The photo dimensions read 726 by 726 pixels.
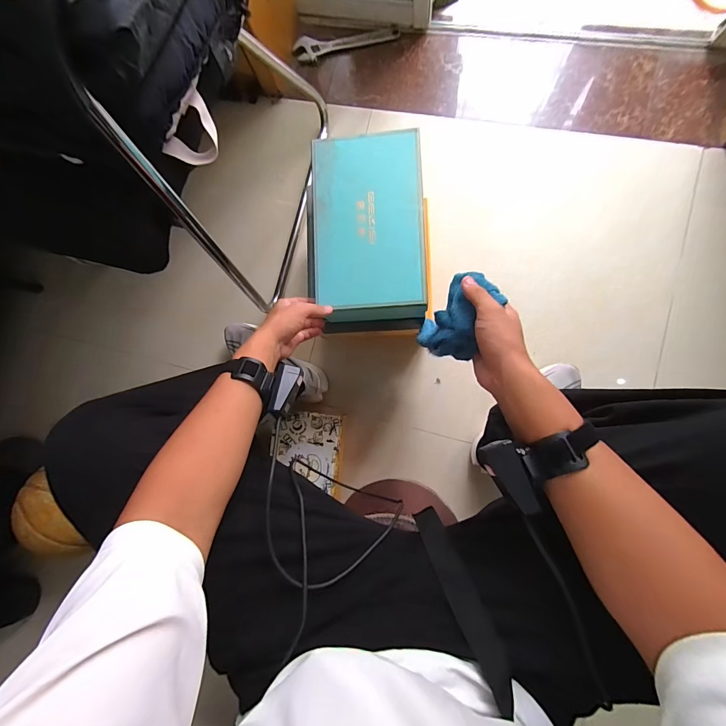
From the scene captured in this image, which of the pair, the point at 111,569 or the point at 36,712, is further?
the point at 111,569

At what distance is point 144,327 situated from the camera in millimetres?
1041

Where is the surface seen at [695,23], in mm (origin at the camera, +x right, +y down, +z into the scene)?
(857, -874, 873)

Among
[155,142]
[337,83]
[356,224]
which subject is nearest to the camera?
[155,142]

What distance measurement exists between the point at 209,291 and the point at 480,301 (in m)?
0.92

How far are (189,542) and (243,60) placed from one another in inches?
44.71

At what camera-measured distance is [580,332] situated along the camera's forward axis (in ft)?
2.68

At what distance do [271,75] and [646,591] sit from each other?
1.26 metres

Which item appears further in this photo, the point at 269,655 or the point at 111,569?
the point at 269,655

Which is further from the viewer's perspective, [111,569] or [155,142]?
[155,142]

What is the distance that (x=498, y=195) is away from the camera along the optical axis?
85.6 centimetres

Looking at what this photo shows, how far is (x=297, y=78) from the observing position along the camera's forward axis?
77.2 cm

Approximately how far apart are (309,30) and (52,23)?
3.121 feet

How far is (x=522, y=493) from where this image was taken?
32.9 cm

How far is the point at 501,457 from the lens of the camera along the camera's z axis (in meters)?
0.34

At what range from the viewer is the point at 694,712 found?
0.22m

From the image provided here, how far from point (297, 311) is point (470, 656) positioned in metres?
0.45

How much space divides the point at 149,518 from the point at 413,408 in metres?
0.63

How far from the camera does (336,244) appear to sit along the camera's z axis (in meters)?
0.56

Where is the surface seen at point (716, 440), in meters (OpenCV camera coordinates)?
(0.355, 0.078, 0.341)

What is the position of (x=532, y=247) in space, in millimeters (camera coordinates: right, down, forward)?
(414, -282, 831)

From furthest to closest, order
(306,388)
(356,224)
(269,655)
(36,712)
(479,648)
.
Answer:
(306,388) → (356,224) → (269,655) → (479,648) → (36,712)

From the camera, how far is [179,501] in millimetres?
328
